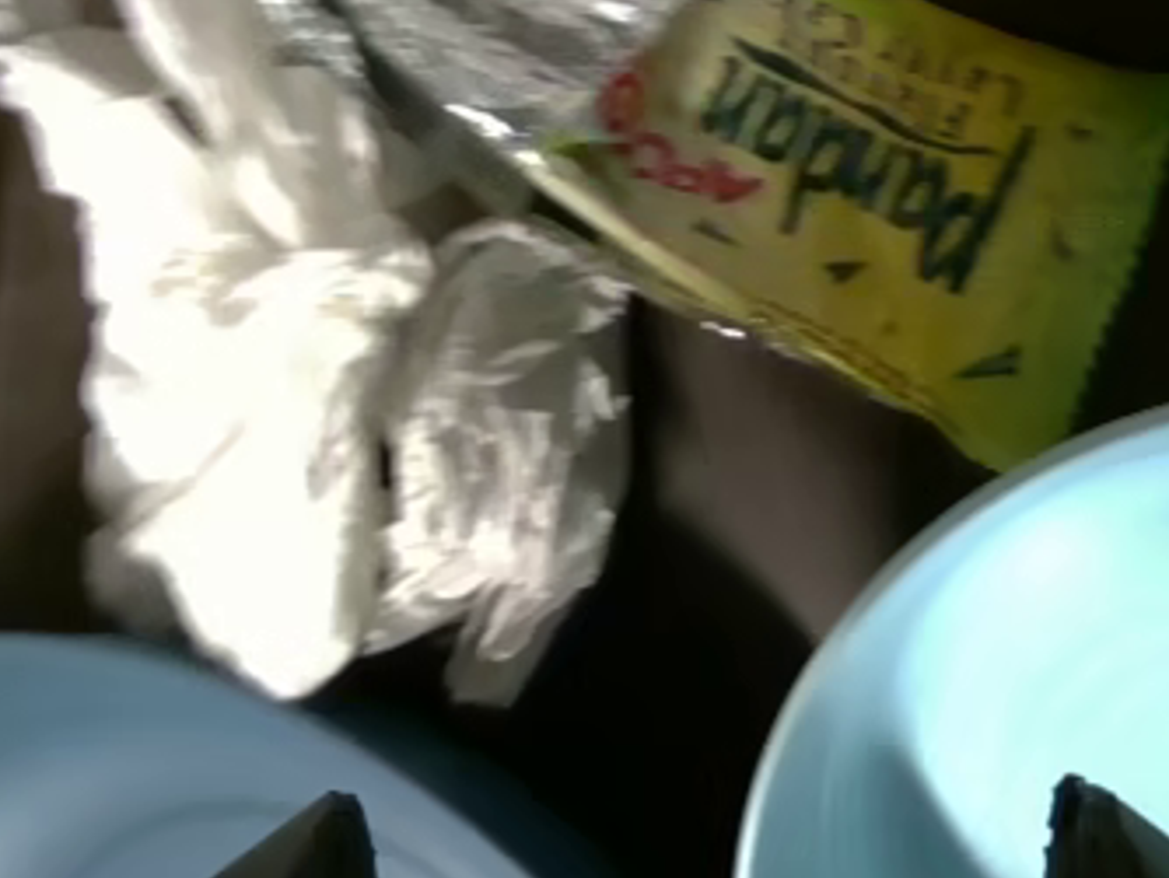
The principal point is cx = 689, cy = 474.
(1) Determine the vector, in m, from the camera's origin to the packet, with components along x forward, y right, z down.
Solution: (0.146, 0.023, -0.039)
